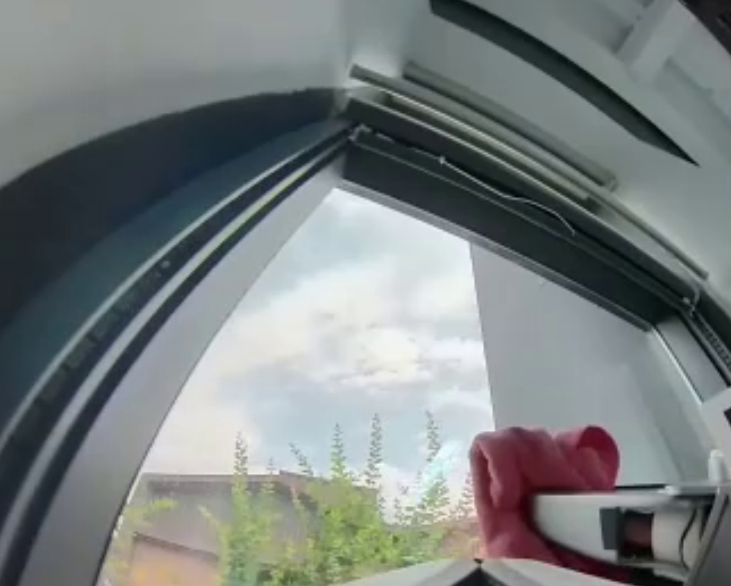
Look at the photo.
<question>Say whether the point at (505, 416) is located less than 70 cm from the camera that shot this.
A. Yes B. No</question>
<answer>B</answer>
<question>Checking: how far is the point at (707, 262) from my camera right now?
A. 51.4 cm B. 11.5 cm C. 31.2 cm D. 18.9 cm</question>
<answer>A</answer>
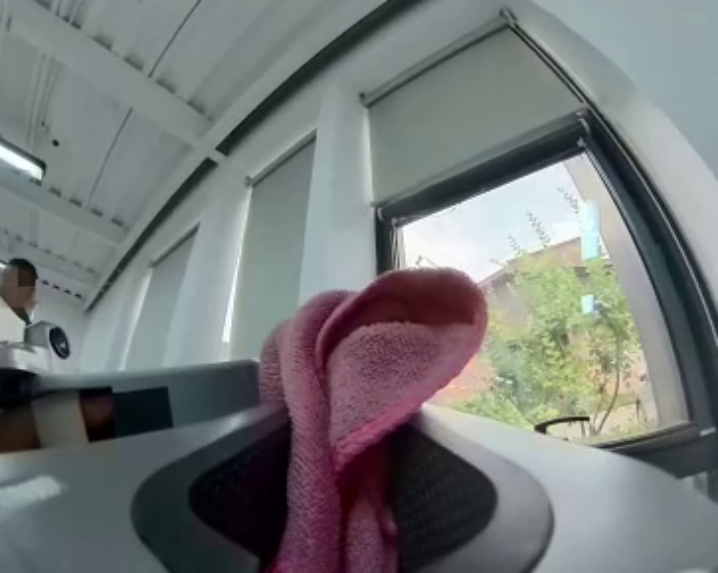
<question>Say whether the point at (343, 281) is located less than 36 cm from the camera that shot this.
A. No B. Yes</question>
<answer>A</answer>
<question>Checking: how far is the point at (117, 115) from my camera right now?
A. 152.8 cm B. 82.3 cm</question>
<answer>A</answer>
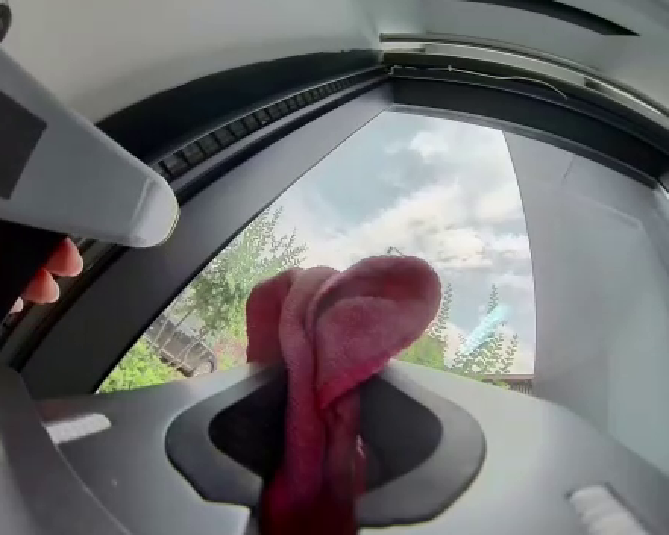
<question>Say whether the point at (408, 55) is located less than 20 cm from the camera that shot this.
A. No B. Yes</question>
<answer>A</answer>
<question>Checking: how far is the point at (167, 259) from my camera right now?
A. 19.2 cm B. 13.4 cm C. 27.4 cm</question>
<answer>B</answer>
